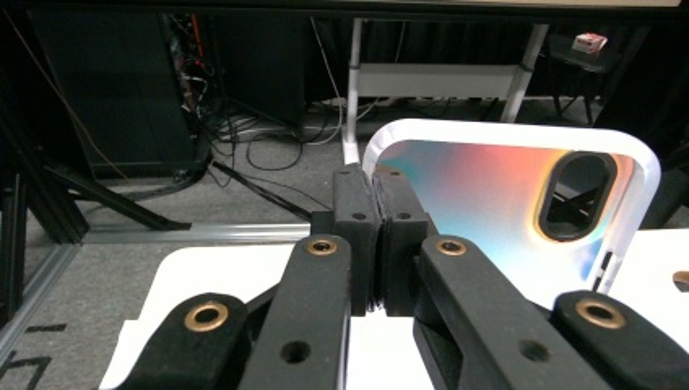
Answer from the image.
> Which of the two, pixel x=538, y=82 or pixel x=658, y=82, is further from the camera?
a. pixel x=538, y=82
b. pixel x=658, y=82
a. pixel x=538, y=82
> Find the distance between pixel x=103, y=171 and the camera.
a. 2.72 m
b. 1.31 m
b. 1.31 m
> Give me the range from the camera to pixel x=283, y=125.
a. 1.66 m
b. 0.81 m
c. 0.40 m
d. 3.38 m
a. 1.66 m
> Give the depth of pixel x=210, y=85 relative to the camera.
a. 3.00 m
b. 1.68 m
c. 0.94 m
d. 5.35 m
b. 1.68 m
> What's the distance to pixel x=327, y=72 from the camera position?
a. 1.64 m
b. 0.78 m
a. 1.64 m
